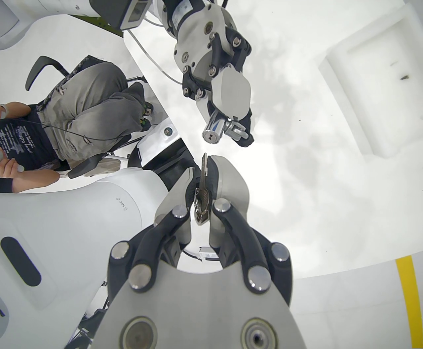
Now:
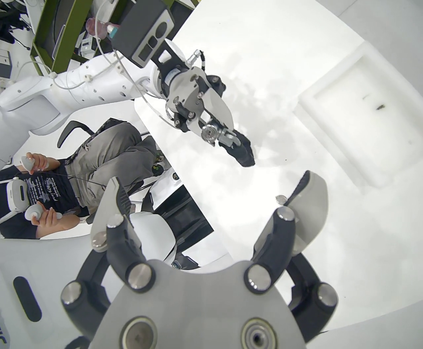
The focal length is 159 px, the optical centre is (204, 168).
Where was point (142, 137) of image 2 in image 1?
[129, 83]
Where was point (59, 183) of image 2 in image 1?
[33, 132]
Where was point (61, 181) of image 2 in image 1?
[34, 130]
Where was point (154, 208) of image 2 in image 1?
[142, 165]
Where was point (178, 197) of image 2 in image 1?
[168, 155]
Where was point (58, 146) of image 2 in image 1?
[27, 88]
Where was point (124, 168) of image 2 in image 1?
[108, 118]
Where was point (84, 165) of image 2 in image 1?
[60, 112]
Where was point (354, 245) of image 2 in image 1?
[346, 207]
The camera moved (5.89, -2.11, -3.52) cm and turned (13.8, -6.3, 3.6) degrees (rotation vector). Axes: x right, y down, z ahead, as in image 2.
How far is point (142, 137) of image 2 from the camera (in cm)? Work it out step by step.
Same point in image 1: (129, 83)
Lens distortion: small
With the camera's turn undone = (129, 83) rotated by (-13.8, 6.3, -3.6) degrees = (151, 133)
Parallax in x = 151 − 142 = 9 px, too small to triangulate
Depth ≈ 120.2 cm
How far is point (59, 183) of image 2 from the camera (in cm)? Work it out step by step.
Same point in image 1: (33, 132)
Lens distortion: too large to triangulate
Depth ≈ 82.4 cm
